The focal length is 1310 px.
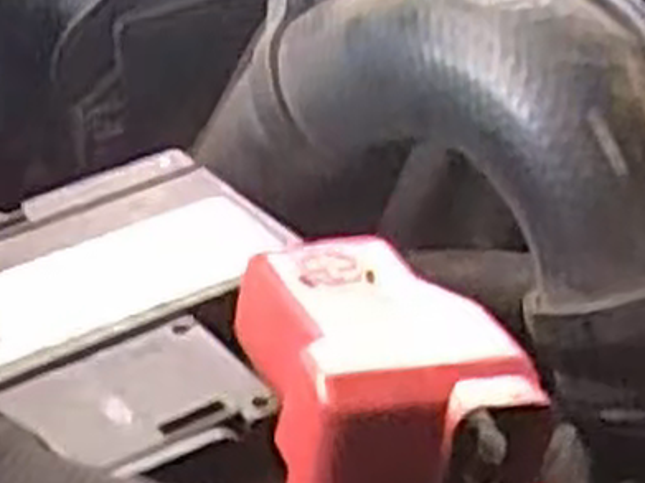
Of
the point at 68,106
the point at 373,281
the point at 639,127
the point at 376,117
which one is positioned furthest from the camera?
the point at 68,106

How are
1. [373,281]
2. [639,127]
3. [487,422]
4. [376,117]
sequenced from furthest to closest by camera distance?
[376,117] > [639,127] > [373,281] > [487,422]

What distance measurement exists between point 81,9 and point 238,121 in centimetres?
11.0

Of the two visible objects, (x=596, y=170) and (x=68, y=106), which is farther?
(x=68, y=106)

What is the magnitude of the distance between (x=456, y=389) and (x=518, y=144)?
125 mm

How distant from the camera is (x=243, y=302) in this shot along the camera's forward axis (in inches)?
15.50

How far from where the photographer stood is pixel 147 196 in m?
0.44

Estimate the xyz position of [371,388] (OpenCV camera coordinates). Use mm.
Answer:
(12, 36, 328)

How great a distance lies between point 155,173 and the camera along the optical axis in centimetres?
45.1

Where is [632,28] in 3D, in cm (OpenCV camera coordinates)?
(9.6, -6.6, 43.1)

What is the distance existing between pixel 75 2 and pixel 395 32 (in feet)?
0.63

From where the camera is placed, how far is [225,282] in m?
0.40

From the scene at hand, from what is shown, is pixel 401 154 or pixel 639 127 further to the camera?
pixel 401 154

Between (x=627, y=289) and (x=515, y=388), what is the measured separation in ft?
0.31

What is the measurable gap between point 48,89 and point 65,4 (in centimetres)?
4.0

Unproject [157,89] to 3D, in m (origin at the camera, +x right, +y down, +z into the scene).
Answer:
(-0.078, -0.072, 0.621)

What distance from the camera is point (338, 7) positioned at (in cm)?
50.5

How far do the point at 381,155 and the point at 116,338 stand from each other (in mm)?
164

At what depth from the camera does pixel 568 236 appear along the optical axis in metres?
0.43

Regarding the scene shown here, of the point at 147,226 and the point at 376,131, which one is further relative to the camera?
the point at 376,131

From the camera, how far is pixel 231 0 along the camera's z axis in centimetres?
63.0

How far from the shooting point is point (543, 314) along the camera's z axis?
1.425 ft

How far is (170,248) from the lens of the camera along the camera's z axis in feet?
1.35
